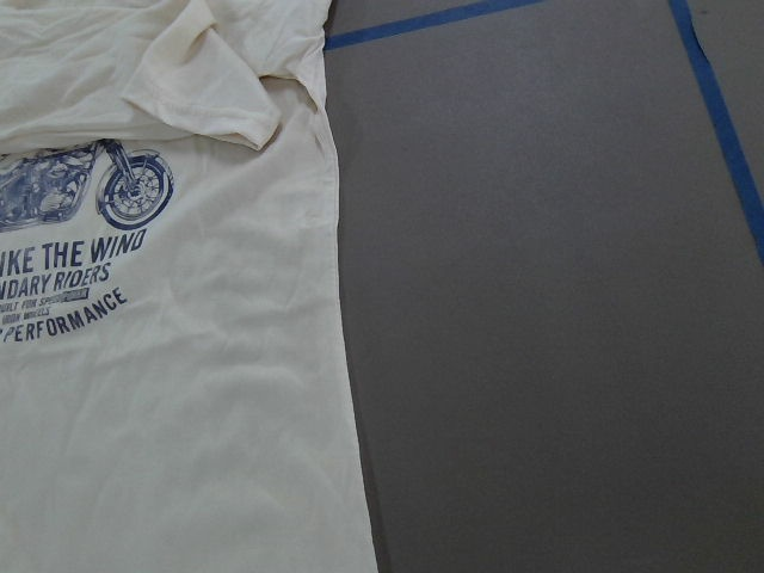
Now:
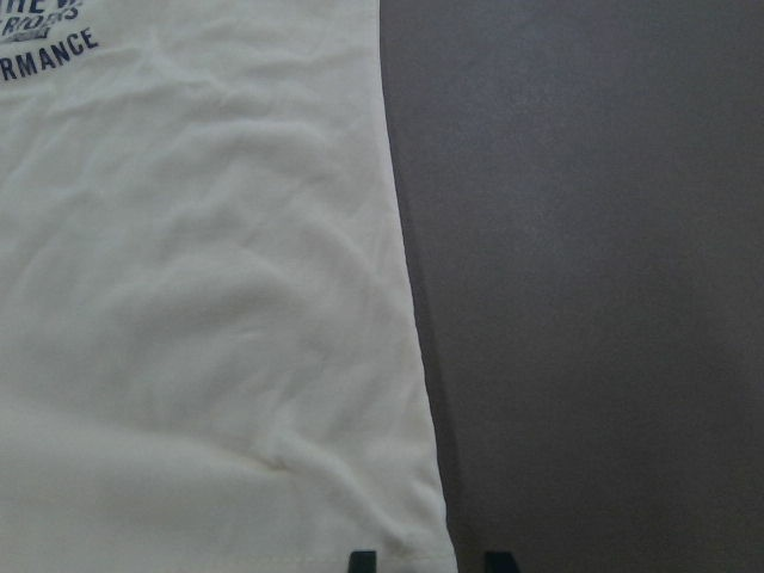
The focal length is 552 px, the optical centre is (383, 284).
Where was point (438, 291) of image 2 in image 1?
[387, 512]
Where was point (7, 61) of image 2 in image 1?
[61, 319]
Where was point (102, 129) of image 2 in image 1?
[138, 376]
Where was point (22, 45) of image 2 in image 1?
[70, 305]
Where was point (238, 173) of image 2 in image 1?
[240, 415]
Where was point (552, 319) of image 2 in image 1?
[467, 534]
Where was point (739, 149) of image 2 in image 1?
[610, 387]
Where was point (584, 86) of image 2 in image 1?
[495, 329]
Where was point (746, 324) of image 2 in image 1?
[605, 538]
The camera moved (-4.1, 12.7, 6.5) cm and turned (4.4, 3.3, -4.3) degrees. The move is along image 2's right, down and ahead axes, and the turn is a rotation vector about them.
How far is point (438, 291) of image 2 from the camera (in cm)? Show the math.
Same point in image 1: (387, 512)
Lens distortion: small
With the camera's turn undone = (387, 512) rotated by (-4.4, -3.3, 4.3) degrees = (335, 562)
Disparity in y = 562 - 291 = 271 px
Pixels from centre = 562 - 284 = 278 px
Depth = (focal length * move down - pixels from centre * move ahead) / disparity = (552 * 12.7 - 278 * 6.5) / 271 = (7010.4 - 1807) / 271 = 5203.4 / 271 = 19.2 cm
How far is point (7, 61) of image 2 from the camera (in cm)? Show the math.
Same point in image 1: (61, 319)
Lens distortion: small
With the camera's turn undone = (61, 319) rotated by (-4.4, -3.3, 4.3) degrees = (11, 337)
Disparity in y = 337 - 61 = 276 px
Pixels from centre = 337 - 284 = 53 px
Depth = (focal length * move down - pixels from centre * move ahead) / disparity = (552 * 12.7 - 53 * 6.5) / 276 = (7010.4 - 344.5) / 276 = 6665.9 / 276 = 24.2 cm
